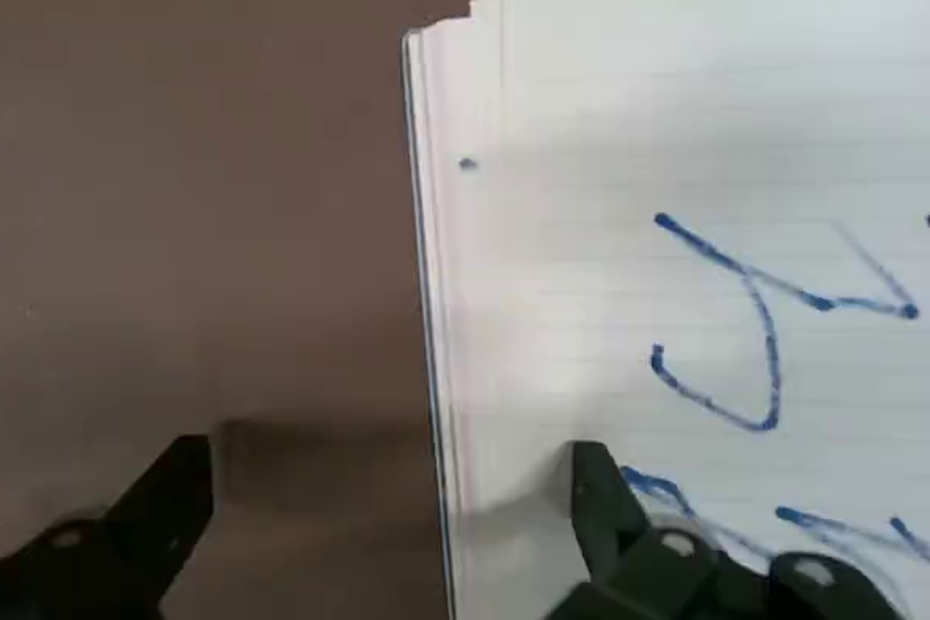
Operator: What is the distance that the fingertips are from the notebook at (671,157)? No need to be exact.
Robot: About 10 centimeters straight-line.
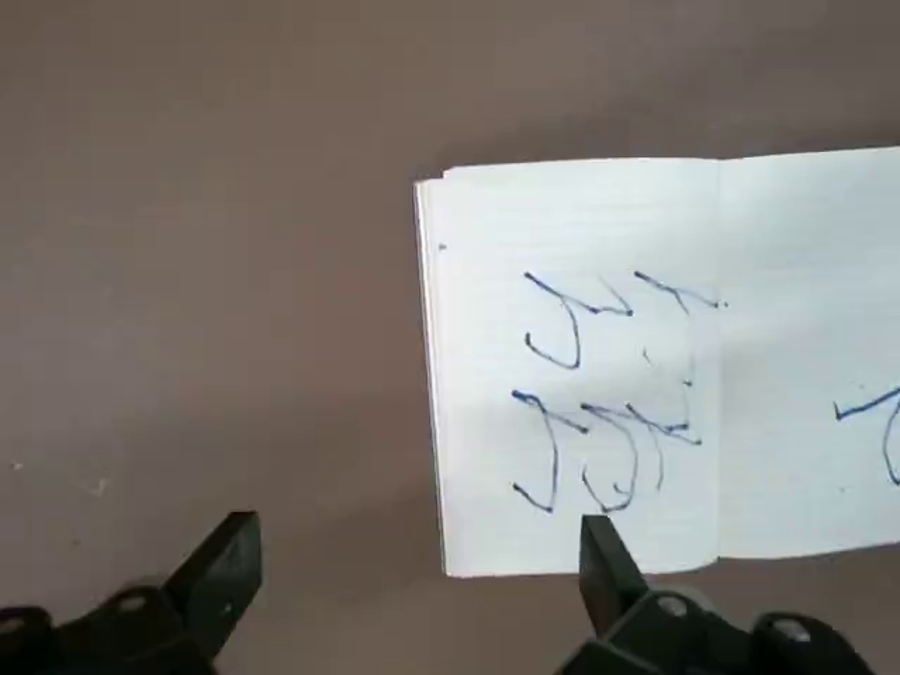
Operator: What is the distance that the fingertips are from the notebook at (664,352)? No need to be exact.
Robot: About 17 centimeters straight-line.
